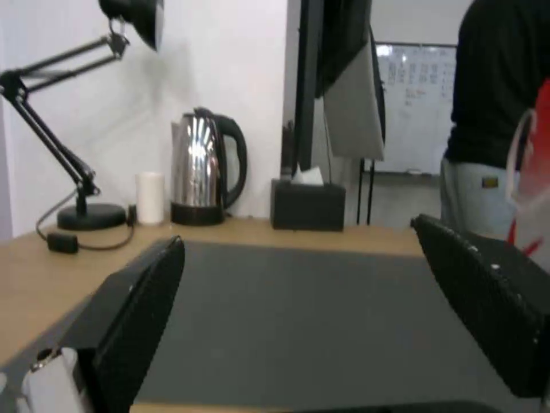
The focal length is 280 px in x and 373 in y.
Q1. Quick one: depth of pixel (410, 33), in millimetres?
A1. 2582 mm

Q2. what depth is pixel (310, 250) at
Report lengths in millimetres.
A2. 599 mm

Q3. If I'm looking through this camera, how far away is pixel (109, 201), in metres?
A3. 0.852 m

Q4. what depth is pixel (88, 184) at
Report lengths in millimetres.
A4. 650 mm

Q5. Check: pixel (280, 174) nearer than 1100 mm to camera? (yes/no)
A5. yes

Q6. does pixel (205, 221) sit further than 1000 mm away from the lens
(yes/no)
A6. no

